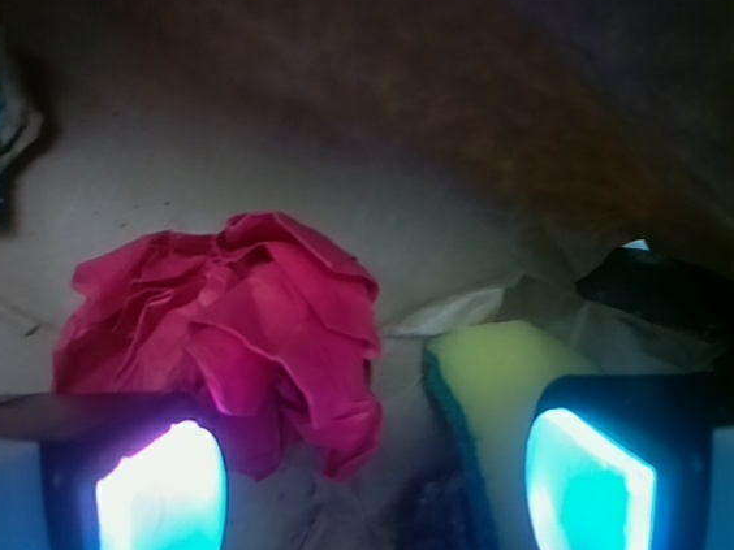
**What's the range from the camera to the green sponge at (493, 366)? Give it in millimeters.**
90 millimeters

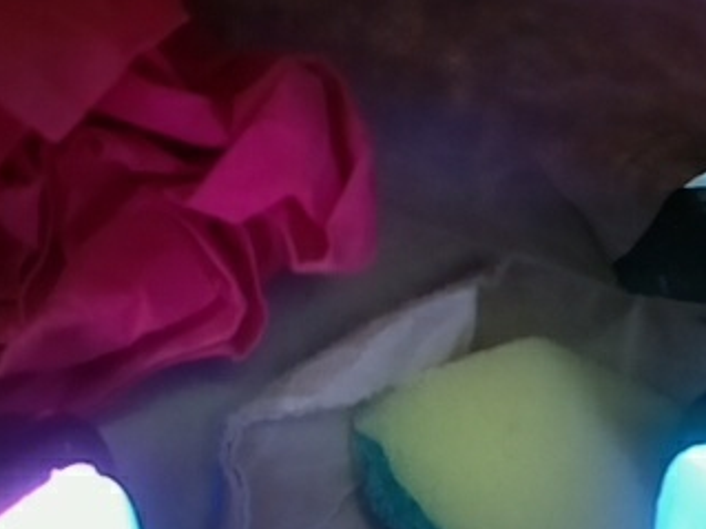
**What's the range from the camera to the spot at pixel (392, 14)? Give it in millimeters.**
88 millimeters

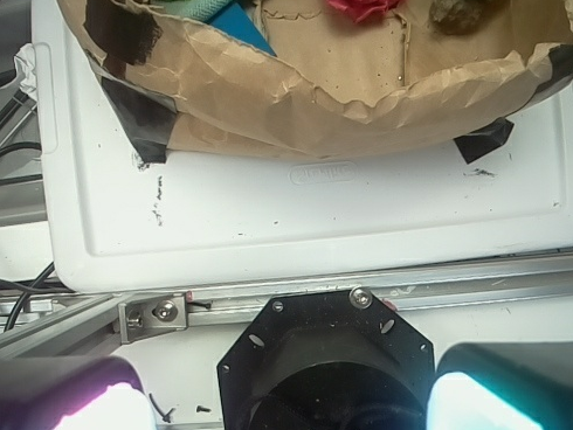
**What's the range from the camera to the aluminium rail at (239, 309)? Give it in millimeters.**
306 millimeters

